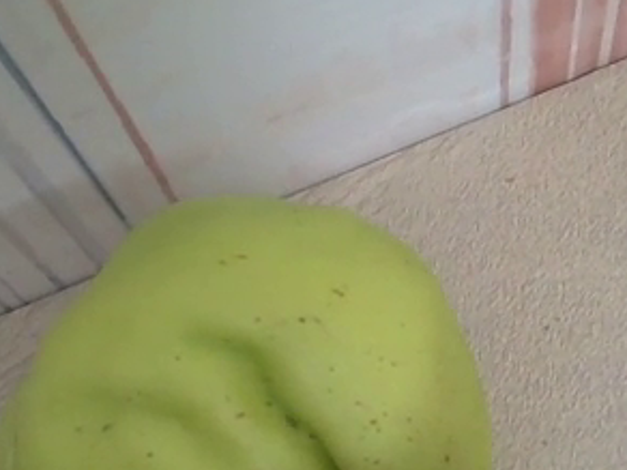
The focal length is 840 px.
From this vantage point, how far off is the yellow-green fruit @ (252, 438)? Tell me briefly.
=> Approximately 7.5 cm.
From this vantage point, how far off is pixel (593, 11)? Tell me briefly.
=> Approximately 15.4 cm.
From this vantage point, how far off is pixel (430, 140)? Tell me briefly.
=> Approximately 16.6 cm.
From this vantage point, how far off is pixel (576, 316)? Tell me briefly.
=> Approximately 14.4 cm.
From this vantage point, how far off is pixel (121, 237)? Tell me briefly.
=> Approximately 15.9 cm.
